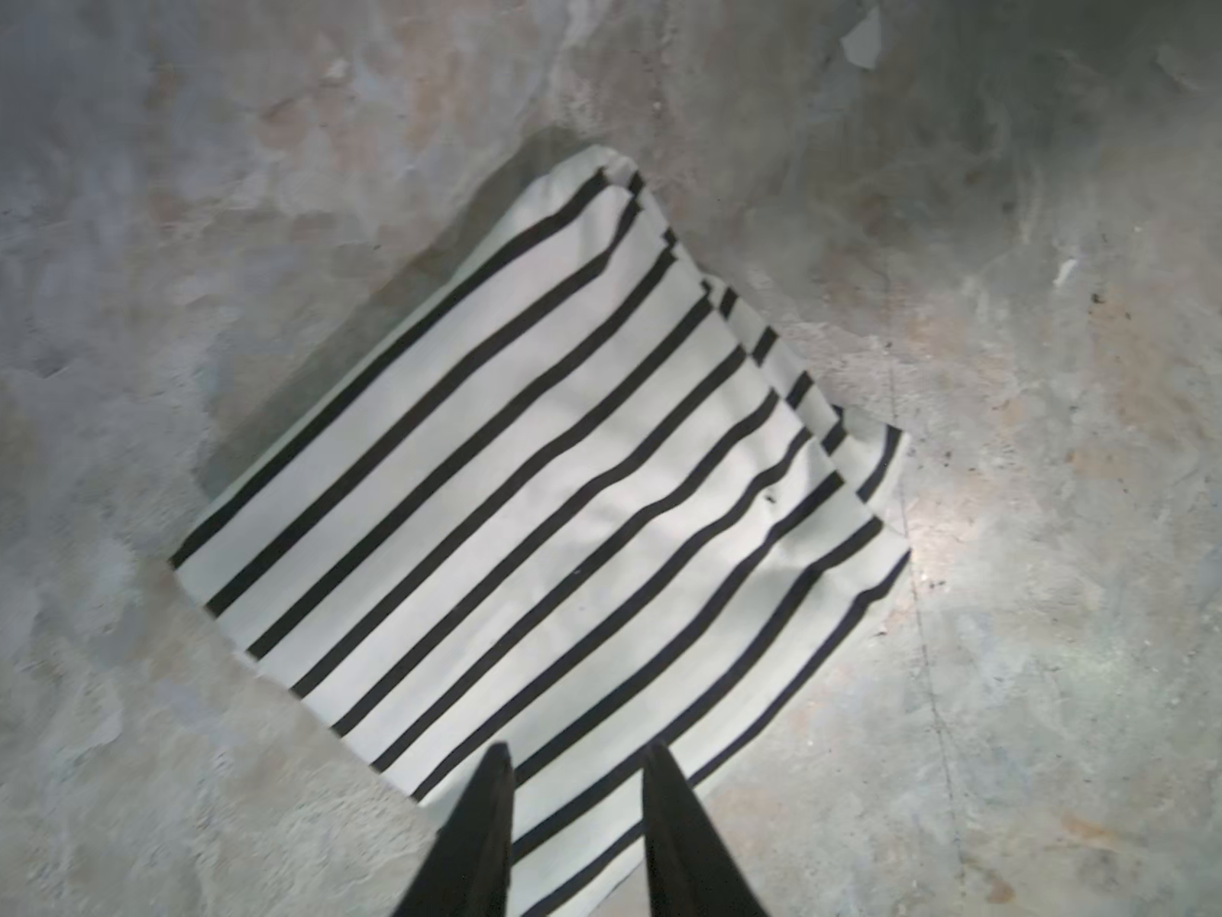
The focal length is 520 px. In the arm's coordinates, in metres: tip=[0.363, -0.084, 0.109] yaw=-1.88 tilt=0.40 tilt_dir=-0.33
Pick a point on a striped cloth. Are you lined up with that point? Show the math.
Striped cloth: at (559, 545)
Spot straight below the gripper: (571, 589)
Offset right in the picture ≈ -0.004 m
Offset up in the picture ≈ 0.016 m
Picture right, in the arm's axes = (cos(yaw), sin(yaw)) = (cos(-1.88), sin(-1.88)) = (-0.304, -0.953)
Picture up, in the arm's axes = (-sin(yaw), cos(yaw)) = (0.953, -0.304)
Move = offset right × picture right + offset up × picture up = -0.004 × (-0.304, -0.953) + 0.016 × (0.953, -0.304) = (0.016, -0.001) m
Goal = tip + move = (0.363, -0.084) + (0.016, -0.001) = (0.379, -0.085) m
Length of the move = √(0.016² + (-0.001)²) = 0.016 m
Lined up (within 0.02 m)? 0.016 < 0.02, so yes
